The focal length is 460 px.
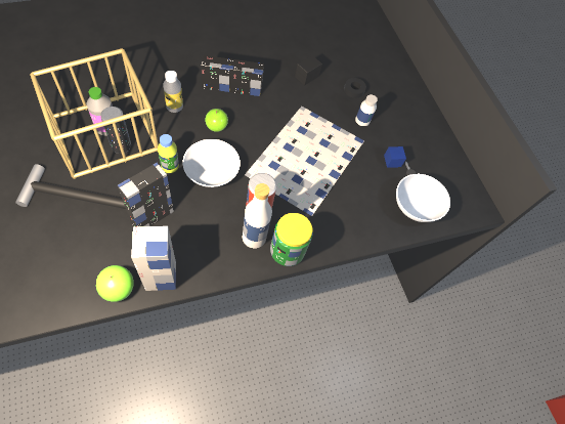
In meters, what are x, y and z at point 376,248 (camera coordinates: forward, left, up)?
(1.167, -0.234, -0.091)

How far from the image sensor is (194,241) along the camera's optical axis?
1.113 meters

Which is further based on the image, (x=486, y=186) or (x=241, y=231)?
(x=486, y=186)

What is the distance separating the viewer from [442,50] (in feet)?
4.420

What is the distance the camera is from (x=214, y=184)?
1.180 m

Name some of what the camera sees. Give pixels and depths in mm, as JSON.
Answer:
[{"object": "box", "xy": [231, 75], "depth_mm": 1288}, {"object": "bowl", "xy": [423, 198], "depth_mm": 1250}, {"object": "bottle", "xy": [173, 92], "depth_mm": 1220}]

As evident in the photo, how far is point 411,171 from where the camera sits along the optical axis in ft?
4.226

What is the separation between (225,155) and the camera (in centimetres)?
122.0

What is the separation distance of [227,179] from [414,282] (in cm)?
94.8

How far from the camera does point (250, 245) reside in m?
1.113

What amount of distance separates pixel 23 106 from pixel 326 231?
901 millimetres

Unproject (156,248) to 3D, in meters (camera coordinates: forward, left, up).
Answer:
(0.878, 0.245, -0.071)

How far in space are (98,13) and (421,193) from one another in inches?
44.66

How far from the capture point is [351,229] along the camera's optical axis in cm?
118.3

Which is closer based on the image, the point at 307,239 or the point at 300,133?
the point at 307,239

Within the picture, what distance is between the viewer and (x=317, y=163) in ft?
4.156

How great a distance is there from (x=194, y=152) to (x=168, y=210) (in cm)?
18.3
